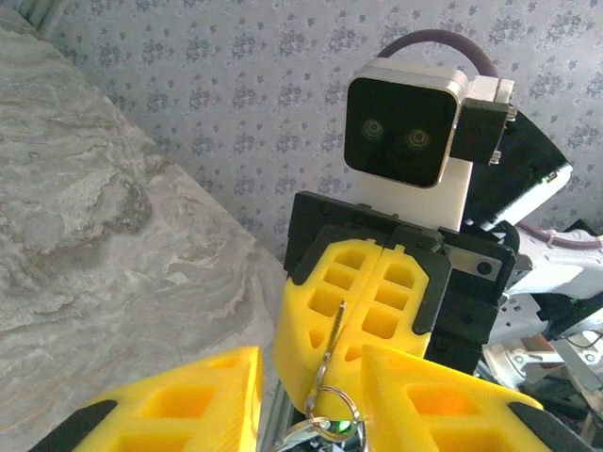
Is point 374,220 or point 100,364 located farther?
point 100,364

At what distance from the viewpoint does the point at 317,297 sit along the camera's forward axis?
0.415 ft

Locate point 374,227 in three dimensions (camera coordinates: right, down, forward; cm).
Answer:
(3.0, 0.0, 16.5)

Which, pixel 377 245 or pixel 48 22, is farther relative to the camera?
pixel 48 22

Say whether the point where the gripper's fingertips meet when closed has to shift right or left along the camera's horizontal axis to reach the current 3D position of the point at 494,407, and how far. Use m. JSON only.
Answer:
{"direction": "right", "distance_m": 0.030}

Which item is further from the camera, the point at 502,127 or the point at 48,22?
the point at 48,22

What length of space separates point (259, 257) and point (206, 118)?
0.288 m

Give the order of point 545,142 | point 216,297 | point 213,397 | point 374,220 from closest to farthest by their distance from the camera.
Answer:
point 213,397, point 374,220, point 545,142, point 216,297

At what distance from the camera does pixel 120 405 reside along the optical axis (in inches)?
2.49

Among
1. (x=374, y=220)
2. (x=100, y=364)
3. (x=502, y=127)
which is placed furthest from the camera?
(x=100, y=364)

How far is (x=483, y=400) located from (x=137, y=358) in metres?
0.404

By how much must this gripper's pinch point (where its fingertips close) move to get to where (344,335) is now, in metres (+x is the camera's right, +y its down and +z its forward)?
(0.010, -0.002, 0.020)

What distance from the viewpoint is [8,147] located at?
435 mm

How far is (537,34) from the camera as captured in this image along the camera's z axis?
0.582 meters

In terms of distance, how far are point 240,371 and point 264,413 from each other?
44.9 centimetres

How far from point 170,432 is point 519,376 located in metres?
1.498

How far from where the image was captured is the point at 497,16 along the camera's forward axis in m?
0.580

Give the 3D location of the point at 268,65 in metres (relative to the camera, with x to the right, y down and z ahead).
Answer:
(-0.066, -0.288, 0.658)

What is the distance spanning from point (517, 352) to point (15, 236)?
1.473 m

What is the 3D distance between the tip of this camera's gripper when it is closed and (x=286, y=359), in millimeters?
28

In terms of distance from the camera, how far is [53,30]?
26.94 inches

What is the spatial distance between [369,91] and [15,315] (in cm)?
37.0

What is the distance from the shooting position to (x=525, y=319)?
43.5 cm

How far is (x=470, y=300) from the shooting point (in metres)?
0.162

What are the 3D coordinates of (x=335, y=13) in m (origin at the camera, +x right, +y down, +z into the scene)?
(0.049, -0.354, 0.610)

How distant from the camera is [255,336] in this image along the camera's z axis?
549 millimetres

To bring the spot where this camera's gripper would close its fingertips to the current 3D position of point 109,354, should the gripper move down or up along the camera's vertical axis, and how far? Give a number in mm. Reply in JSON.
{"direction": "down", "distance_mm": 95}
